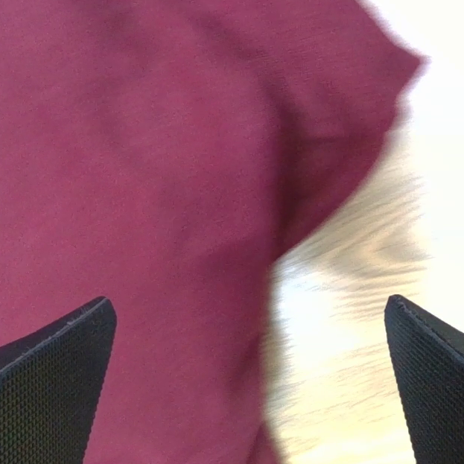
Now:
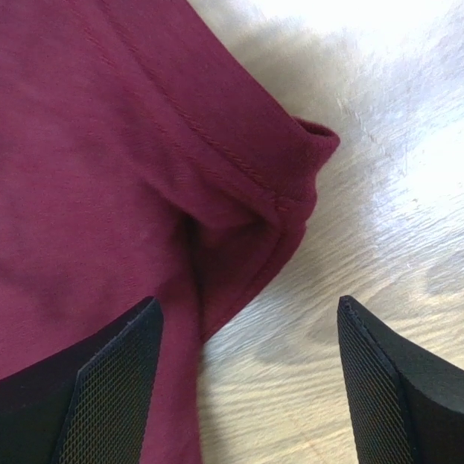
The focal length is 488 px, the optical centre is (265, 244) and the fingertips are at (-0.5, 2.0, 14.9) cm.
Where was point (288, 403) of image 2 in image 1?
[356, 315]
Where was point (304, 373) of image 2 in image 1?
[371, 287]
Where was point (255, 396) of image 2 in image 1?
[323, 304]
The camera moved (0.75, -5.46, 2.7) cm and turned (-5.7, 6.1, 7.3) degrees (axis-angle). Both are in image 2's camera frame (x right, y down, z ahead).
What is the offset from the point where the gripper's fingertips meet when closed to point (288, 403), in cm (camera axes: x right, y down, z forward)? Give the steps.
Match in image 1: (356, 315)
Lens distortion: small
Without the rotation = (356, 315) rotated by (5.7, -6.1, -7.3) degrees = (308, 257)
Disparity in y = 257 - 403 = -146 px
Pixels from centre = 257 - 244 = 13 px
Depth = (focal length · move down - pixels from centre · move ahead) / disparity = (488 · (-5.46) - 13 · 2.7) / (-146) = (-2664.48 - 35.1) / (-146) = -2699.58 / (-146) = 18.5 cm
Right of the camera = (x - centre x) · depth / focal length = (288 - 265) · 18.5 / 488 = 0.9 cm
Down from the camera = (y - centre y) · depth / focal length = (403 - 244) · 18.5 / 488 = 6.0 cm
Offset = (right, down, depth) - fingertips = (0.9, 6.0, 18.5) - (-0.5, 2.0, 14.9) = (1.4, 4.0, 3.6) cm
Is that point where the fingertips would close? no
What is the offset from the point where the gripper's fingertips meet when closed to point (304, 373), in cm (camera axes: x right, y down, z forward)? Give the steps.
Match in image 1: (371, 287)
Lens distortion: small
Without the rotation = (371, 287) rotated by (5.7, -6.1, -7.3) degrees = (319, 228)
Disparity in y = 228 - 373 = -145 px
Pixels from centre = 228 - 244 = -16 px
Depth = (focal length · move down - pixels from centre · move ahead) / disparity = (488 · (-5.46) - (-16) · 2.7) / (-145) = (-2664.48 - (-43.2)) / (-145) = -2621.28 / (-145) = 18.1 cm
Right of the camera = (x - centre x) · depth / focal length = (304 - 265) · 18.1 / 488 = 1.4 cm
Down from the camera = (y - centre y) · depth / focal length = (373 - 244) · 18.1 / 488 = 4.8 cm
Offset = (right, down, depth) - fingertips = (1.4, 4.8, 18.1) - (-0.5, 2.0, 14.9) = (1.9, 2.8, 3.2) cm
Is that point where the fingertips would close? no
